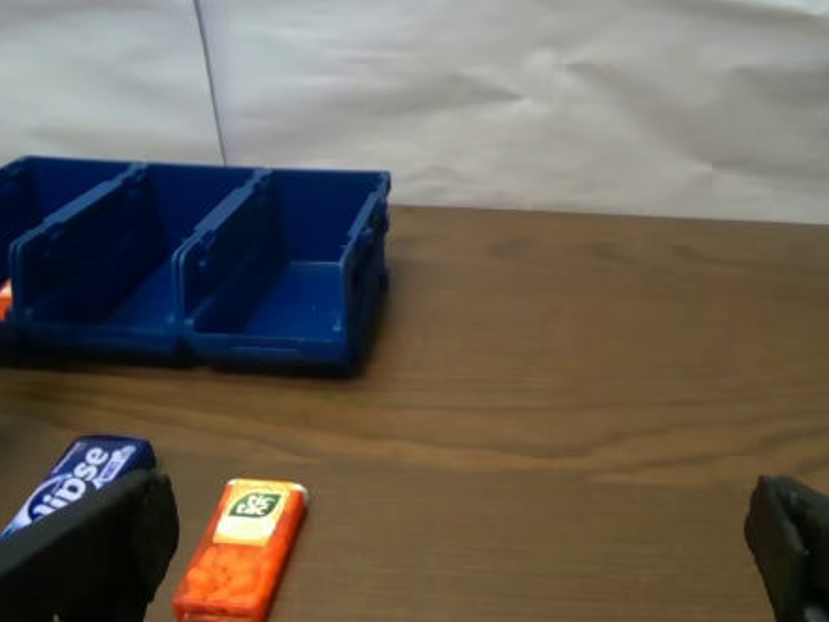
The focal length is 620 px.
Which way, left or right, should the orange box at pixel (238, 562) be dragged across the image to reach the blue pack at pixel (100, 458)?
left

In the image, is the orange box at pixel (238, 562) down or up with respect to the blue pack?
down

